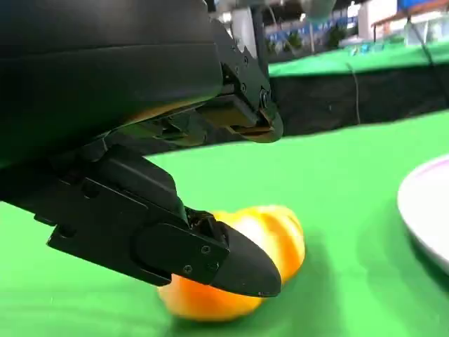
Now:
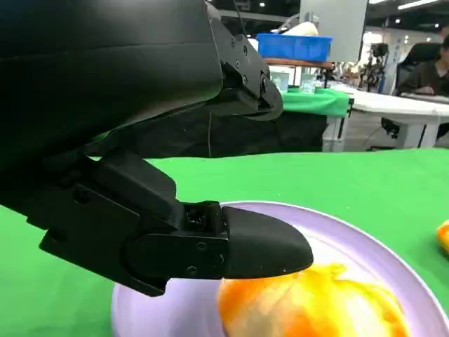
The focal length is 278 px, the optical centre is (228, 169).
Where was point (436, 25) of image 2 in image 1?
out of view
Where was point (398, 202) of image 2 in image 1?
out of view
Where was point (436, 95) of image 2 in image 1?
out of view
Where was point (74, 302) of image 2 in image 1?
[349, 252]
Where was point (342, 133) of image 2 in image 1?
out of view
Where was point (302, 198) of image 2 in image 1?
out of view
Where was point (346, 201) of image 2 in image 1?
out of view
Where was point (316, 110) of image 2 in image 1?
out of view
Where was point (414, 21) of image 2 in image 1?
out of view
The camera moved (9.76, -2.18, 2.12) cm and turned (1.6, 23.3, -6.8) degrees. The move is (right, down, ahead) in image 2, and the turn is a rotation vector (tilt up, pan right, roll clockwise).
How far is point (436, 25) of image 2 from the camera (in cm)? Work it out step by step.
Same point in image 1: out of view, so can't triangulate
Depth by eye ≈ 395.1 cm
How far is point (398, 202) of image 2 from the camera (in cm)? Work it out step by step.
Same point in image 1: out of view, so can't triangulate
Depth by eye ≈ 35.6 cm
